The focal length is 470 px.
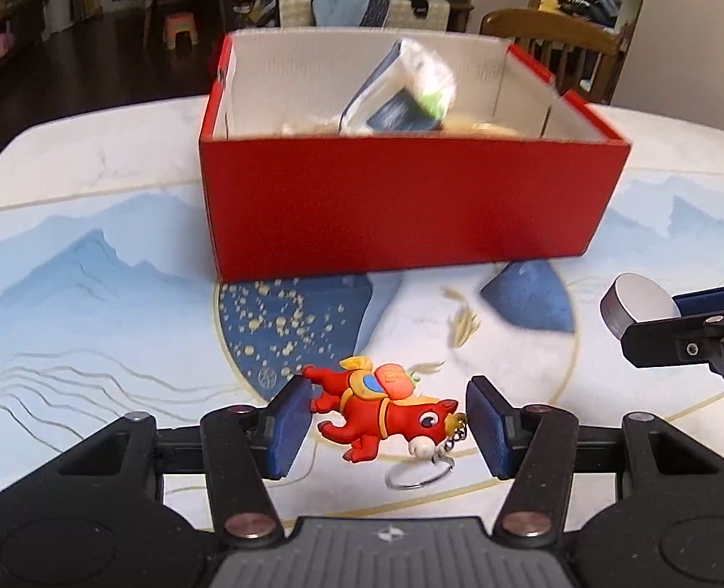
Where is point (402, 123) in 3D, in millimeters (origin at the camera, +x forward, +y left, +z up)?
(354, -31, 134)

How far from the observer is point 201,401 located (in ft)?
0.799

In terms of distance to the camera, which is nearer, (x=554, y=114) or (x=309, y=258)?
(x=309, y=258)

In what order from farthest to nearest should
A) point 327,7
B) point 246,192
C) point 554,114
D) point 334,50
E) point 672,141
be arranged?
1. point 327,7
2. point 672,141
3. point 334,50
4. point 554,114
5. point 246,192

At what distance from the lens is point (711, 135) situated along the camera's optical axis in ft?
2.032

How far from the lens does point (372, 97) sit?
1.114 ft

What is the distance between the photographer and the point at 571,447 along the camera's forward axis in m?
0.082

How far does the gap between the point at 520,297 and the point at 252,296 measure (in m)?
0.181

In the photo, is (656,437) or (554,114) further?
(554,114)

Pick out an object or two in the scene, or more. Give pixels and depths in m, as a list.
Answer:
- red horse keychain (379,412): 0.144 m
- red box (407,207): 0.279 m

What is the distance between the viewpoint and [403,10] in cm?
161.8

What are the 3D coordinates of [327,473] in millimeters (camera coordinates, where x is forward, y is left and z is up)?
(222, 18, -89)

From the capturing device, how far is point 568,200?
0.300m

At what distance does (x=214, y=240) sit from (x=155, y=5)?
3.270 m

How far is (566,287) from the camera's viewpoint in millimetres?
326

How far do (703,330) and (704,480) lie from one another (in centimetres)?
8.5

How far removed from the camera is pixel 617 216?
400 millimetres

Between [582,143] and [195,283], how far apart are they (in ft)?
0.877
